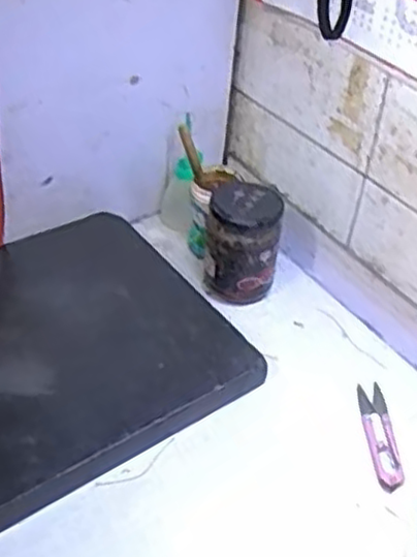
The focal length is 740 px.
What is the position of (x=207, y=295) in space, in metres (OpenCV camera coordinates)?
(0.000, 0.015, 0.700)

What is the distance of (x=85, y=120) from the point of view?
2.207ft

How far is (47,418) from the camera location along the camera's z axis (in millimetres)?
549

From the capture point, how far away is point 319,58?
66.4cm

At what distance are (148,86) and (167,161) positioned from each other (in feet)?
0.283

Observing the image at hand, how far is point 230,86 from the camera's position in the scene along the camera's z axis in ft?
2.458

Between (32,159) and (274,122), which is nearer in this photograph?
(32,159)

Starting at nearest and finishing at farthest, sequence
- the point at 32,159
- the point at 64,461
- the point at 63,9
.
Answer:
the point at 64,461 < the point at 63,9 < the point at 32,159

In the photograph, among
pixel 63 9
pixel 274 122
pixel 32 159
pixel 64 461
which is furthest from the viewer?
pixel 274 122

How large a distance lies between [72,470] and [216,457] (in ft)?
0.375

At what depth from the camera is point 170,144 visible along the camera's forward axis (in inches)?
29.14

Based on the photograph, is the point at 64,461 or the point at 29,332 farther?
the point at 29,332

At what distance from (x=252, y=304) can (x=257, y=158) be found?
0.566 ft

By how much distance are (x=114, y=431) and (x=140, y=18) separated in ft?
1.156

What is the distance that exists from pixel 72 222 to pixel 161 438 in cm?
26.0

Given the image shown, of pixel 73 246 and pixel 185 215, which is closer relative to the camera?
pixel 73 246

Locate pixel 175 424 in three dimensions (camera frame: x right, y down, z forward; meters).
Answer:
(-0.024, 0.109, 0.566)

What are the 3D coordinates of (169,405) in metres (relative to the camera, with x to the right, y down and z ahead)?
(-0.029, 0.095, 0.566)

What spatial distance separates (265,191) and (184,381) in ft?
0.624

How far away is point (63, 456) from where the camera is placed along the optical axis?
526 millimetres

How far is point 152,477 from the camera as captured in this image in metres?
0.549

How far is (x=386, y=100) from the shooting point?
592mm

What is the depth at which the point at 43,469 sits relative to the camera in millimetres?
517
